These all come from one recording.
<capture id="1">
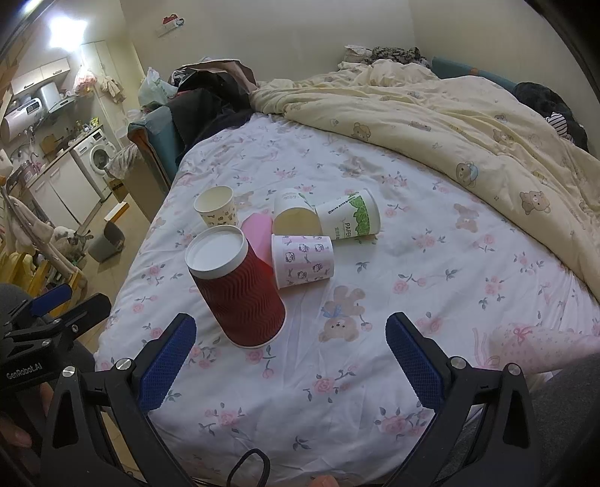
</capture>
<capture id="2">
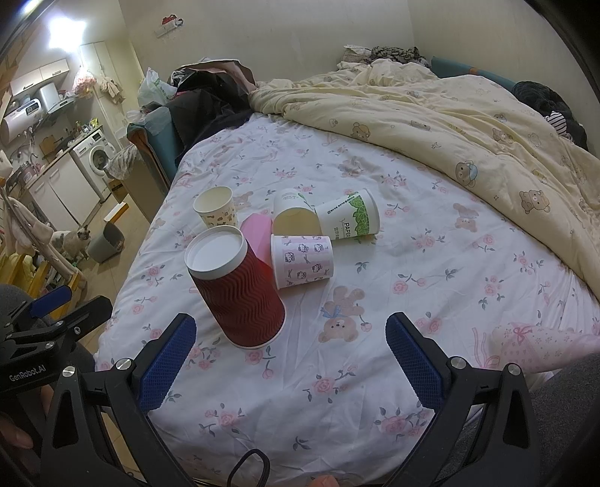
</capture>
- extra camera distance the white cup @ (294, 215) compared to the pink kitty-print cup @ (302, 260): 1.7 inches
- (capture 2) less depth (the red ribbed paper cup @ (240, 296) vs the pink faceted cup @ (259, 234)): The red ribbed paper cup
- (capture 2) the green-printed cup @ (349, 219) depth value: 12.0 inches
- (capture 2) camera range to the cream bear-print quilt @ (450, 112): 18.9 inches
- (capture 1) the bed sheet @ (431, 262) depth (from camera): 10.9 inches
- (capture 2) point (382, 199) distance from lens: 15.3 inches
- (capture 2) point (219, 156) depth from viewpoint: 24.3 inches
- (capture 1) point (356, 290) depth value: 11.1 inches
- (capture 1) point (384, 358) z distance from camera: 8.0 inches
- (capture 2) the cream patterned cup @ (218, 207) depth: 13.9 inches
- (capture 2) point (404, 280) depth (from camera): 10.8 inches
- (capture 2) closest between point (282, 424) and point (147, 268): Point (282, 424)
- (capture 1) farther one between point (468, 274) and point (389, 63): Point (389, 63)
